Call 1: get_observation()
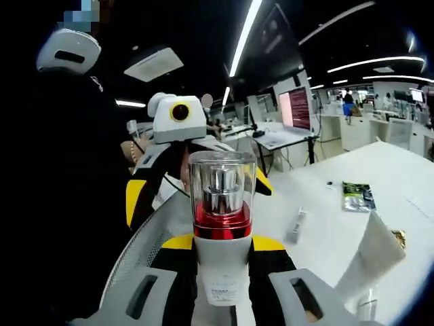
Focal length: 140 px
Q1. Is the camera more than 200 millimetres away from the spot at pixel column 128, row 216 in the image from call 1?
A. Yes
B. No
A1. B. No

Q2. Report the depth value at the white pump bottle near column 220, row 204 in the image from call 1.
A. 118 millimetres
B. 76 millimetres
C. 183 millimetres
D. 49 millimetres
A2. B. 76 millimetres

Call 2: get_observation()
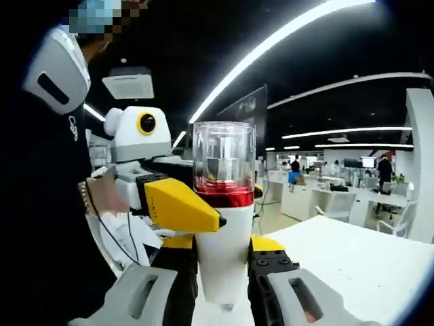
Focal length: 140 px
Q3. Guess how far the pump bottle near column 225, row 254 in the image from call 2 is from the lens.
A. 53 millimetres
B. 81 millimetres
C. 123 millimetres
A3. B. 81 millimetres

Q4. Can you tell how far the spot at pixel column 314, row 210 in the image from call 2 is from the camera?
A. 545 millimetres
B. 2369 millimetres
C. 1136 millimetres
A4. B. 2369 millimetres

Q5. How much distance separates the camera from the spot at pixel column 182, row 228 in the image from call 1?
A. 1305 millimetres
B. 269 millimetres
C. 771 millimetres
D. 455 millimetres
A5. B. 269 millimetres

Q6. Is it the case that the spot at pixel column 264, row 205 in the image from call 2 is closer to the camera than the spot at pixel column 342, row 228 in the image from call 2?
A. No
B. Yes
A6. A. No

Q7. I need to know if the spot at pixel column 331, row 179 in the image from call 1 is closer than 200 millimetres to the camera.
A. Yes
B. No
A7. B. No

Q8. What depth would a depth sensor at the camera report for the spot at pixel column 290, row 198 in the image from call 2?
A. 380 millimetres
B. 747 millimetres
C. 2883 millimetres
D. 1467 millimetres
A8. C. 2883 millimetres

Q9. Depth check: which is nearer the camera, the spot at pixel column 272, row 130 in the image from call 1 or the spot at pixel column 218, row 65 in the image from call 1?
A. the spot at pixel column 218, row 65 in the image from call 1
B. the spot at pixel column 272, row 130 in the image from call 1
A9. B. the spot at pixel column 272, row 130 in the image from call 1

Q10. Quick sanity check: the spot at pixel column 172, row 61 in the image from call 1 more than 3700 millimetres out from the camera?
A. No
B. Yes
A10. A. No

